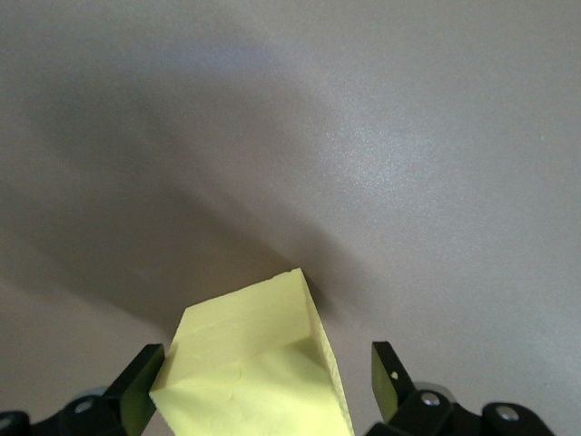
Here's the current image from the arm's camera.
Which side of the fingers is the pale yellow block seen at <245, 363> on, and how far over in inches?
To be in line with the pale yellow block seen at <245, 363>, the fingertips should slide 0.2 inches to the left.
